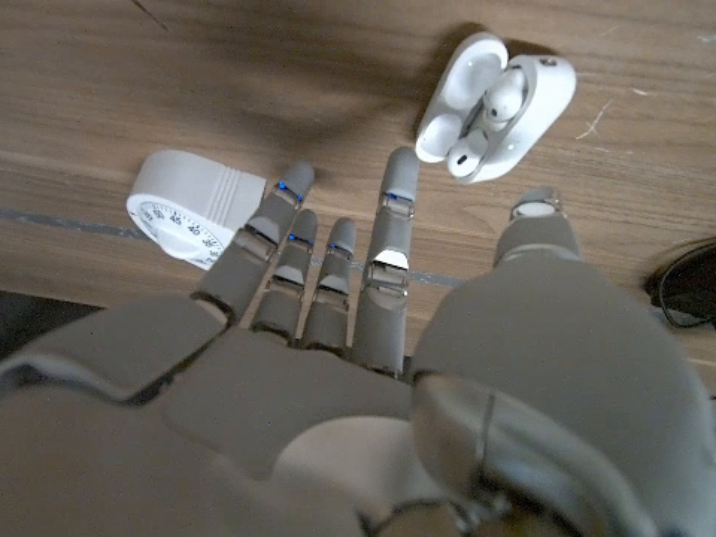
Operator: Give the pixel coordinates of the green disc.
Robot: I can't find the green disc in this picture.
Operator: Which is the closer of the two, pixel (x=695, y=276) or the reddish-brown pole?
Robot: I can't answer that: there isn't a reddish-brown pole in the photo.
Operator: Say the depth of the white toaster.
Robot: This image doesn't seem to have a white toaster in it.
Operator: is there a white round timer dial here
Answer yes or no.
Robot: Yes.
